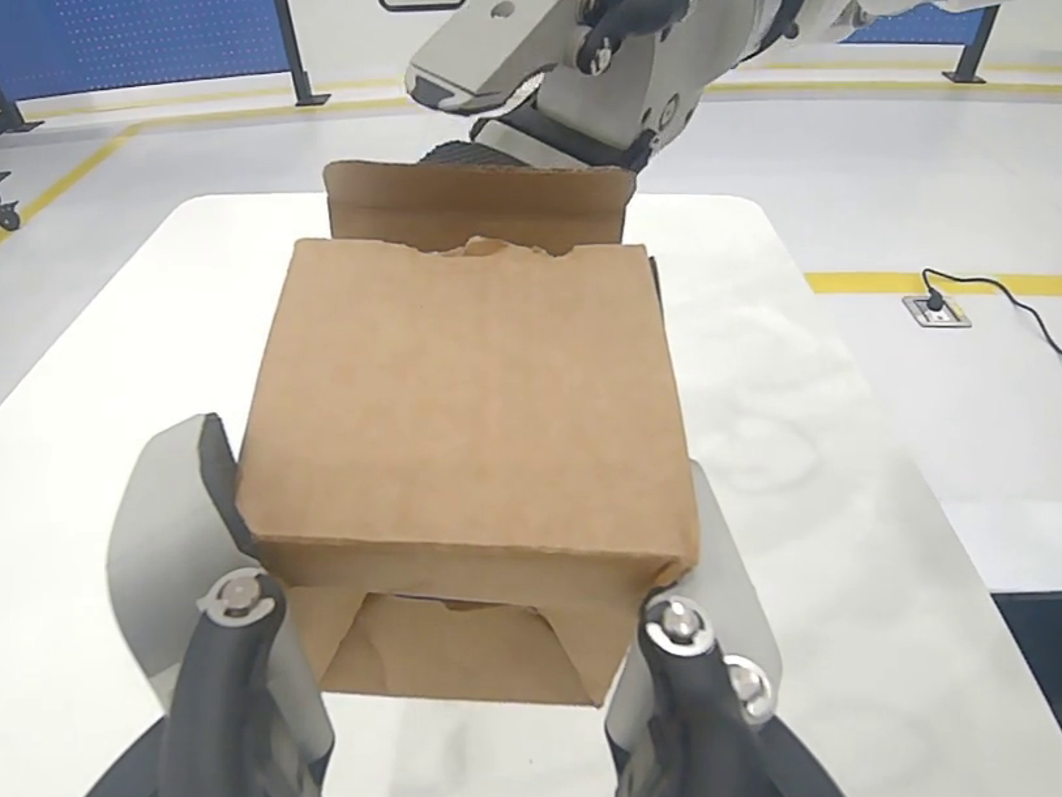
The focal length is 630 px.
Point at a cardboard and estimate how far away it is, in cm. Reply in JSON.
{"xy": [469, 480], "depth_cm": 10.7}
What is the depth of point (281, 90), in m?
2.83
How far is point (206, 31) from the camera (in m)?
2.64
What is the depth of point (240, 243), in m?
0.58
